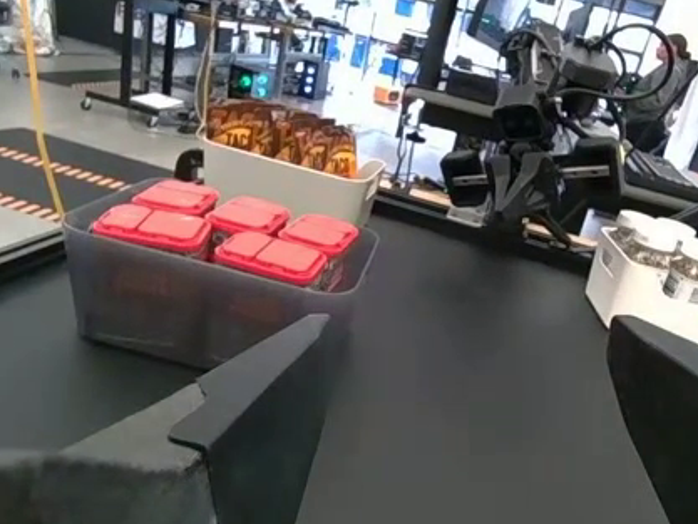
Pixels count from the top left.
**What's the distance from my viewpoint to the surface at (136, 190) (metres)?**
~0.438 m

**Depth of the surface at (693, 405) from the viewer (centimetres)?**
~7.2 cm

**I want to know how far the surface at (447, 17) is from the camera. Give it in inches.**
~41.6 in

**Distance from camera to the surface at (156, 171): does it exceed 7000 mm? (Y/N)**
N

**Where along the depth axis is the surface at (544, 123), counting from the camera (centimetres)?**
~52.2 cm

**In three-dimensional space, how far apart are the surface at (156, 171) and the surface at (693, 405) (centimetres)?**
~372.5 cm

